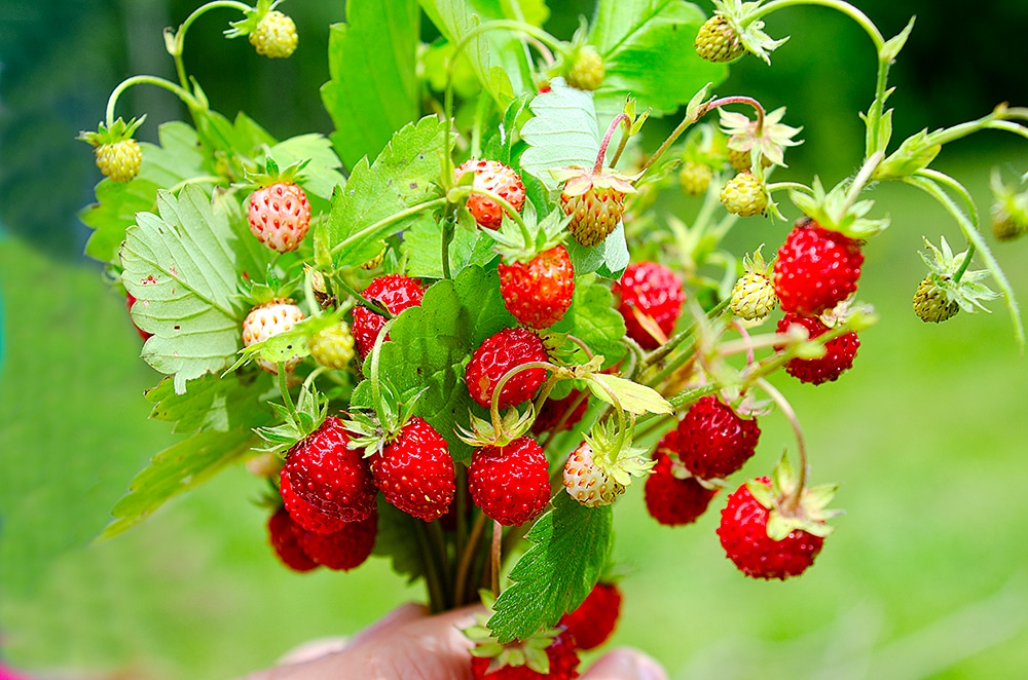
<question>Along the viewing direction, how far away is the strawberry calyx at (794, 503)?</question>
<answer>I'd say 21.5 cm.</answer>
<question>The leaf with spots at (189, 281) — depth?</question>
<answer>Looks like 22.8 cm.</answer>
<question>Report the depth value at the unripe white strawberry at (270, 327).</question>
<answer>About 22.1 cm.</answer>
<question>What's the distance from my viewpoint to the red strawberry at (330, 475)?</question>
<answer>Close to 21.2 cm.</answer>
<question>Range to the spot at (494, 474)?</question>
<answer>The depth is 21.1 cm.</answer>
